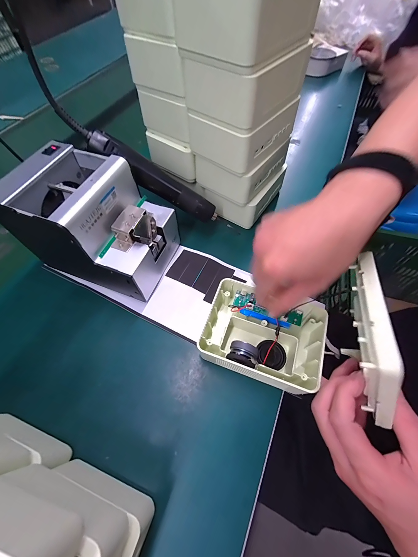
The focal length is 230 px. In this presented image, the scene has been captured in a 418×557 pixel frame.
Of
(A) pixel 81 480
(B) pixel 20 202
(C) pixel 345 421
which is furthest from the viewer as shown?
(B) pixel 20 202

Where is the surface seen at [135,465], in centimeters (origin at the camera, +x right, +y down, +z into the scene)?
(-8.2, 20.9, 25.5)

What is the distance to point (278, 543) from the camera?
0.694 m

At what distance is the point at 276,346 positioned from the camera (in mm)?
303

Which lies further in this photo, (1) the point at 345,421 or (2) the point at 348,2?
(2) the point at 348,2

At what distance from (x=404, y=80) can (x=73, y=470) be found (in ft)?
2.347

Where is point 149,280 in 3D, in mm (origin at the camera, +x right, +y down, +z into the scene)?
(-93, 3, 357)

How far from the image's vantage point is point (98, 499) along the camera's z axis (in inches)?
7.45

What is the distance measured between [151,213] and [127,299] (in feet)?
0.438

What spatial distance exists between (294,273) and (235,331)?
0.491ft

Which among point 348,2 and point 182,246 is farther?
point 348,2

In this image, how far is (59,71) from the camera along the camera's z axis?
0.817 meters

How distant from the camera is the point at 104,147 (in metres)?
0.309

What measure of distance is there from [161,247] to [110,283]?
0.328 feet

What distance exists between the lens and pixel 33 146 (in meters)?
0.657

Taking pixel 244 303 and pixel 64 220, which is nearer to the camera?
pixel 64 220

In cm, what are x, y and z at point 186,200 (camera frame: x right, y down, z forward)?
(-3.6, -12.4, 36.4)

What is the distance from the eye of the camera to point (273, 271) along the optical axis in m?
0.206

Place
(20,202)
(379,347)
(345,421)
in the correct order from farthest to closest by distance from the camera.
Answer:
(20,202) > (345,421) > (379,347)

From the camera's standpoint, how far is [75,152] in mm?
308

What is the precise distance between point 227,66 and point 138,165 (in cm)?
16.0

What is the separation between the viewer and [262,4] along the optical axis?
0.195 metres

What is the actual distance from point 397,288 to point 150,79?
1181 millimetres
